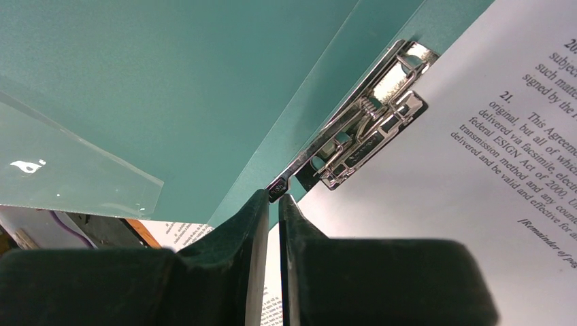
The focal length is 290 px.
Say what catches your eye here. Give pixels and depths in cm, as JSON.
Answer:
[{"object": "fastener", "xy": [368, 129], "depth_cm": 13.9}]

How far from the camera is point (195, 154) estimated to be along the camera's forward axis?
0.564 feet

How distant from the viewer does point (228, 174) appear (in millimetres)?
199

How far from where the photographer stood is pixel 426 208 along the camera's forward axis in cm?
14.1

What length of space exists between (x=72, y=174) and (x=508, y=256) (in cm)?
22.4

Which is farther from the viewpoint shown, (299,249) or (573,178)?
(573,178)

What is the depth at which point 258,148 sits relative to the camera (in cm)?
18.3

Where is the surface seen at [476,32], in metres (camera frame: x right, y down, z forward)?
(0.068, -0.046, 0.103)

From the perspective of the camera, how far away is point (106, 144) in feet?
0.48

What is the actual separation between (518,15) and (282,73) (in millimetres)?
91

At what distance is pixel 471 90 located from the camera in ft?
0.36

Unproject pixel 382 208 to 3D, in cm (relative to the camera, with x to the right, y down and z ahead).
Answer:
(5.1, 2.5, 15.4)

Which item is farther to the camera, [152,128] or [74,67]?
[152,128]

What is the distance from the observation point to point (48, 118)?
12.5 cm

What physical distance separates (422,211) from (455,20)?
0.280ft

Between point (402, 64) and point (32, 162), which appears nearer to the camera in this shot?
point (402, 64)

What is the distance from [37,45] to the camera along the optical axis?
97mm
